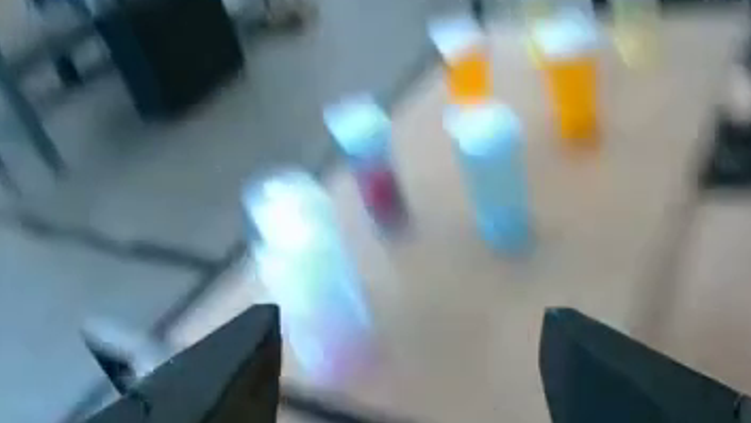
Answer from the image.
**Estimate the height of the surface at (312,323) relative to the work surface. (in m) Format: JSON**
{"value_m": 0.028}

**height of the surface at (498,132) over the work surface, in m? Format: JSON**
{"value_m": 0.059}

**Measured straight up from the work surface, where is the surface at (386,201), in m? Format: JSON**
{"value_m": 0.020}

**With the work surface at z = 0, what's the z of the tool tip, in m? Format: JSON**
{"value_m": 0.122}

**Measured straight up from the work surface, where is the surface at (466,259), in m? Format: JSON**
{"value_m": 0.000}

